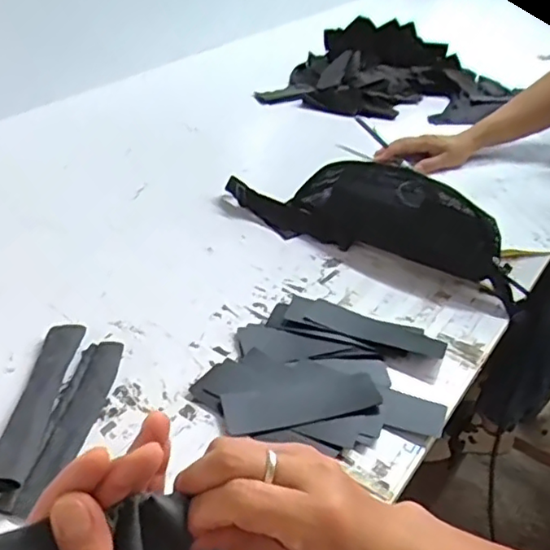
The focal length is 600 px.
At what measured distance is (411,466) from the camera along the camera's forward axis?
52.8 centimetres

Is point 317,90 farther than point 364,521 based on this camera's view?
Yes

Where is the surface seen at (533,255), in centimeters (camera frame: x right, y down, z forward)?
(33.8, -2.6, 78.6)

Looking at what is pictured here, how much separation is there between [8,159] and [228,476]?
76.7 centimetres

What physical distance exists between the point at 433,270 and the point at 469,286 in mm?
49

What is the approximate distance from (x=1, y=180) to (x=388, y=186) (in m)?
0.54

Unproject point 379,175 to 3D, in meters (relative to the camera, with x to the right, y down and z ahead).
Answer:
(0.135, -0.128, 0.772)

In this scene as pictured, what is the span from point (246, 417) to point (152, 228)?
33.2cm

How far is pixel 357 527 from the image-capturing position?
28.5cm

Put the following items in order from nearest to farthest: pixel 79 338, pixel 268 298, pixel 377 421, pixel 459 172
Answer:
1. pixel 377 421
2. pixel 79 338
3. pixel 268 298
4. pixel 459 172

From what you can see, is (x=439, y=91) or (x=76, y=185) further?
(x=439, y=91)

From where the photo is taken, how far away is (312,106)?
1.10m

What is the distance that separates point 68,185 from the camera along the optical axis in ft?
2.77

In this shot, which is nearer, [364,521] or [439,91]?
[364,521]

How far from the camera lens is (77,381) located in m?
0.56

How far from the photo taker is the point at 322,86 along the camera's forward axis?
3.842 feet

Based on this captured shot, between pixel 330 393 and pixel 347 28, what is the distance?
3.113 feet

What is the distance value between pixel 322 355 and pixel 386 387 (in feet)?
0.23

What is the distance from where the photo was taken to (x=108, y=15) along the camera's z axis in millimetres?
1382

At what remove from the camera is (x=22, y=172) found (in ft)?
2.85

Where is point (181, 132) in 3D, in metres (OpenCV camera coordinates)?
(-0.162, -0.248, 1.040)

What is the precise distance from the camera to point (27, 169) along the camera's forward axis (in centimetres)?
87.5

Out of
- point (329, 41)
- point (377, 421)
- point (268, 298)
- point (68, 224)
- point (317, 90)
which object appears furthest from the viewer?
point (329, 41)
